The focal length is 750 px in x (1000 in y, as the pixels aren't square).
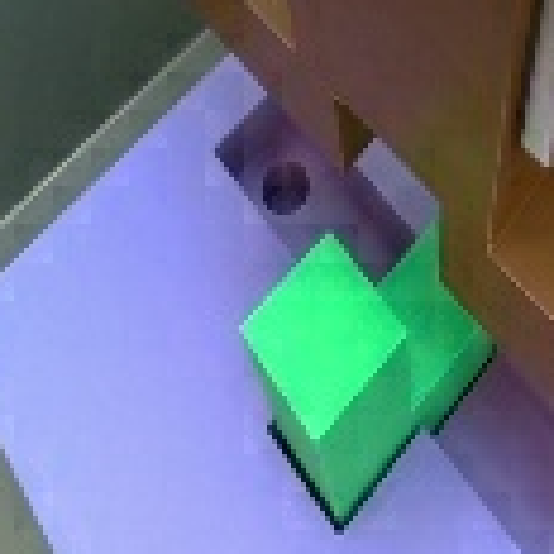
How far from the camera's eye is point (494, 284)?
6.25 inches

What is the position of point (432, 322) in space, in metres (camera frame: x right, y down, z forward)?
(0.048, 0.010, 0.227)

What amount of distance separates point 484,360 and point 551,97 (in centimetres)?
14.2

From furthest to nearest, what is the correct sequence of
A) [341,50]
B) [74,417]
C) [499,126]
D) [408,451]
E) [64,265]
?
[64,265]
[74,417]
[408,451]
[341,50]
[499,126]

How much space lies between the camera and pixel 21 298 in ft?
0.88

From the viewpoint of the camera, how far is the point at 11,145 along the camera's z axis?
13.15 inches

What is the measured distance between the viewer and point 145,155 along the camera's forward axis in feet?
0.92

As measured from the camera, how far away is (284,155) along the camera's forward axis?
293mm

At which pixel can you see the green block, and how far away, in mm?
(360, 351), 183 mm

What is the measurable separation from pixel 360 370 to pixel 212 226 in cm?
9.7

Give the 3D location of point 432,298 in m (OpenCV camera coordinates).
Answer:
(0.048, 0.005, 0.230)

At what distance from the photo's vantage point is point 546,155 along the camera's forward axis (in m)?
0.12

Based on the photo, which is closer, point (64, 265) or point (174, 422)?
point (174, 422)

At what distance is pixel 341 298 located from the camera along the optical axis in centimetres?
18.8

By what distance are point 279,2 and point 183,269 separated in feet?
0.31

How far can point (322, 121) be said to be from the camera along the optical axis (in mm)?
190

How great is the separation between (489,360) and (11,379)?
15.6 centimetres

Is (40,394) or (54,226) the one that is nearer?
(40,394)
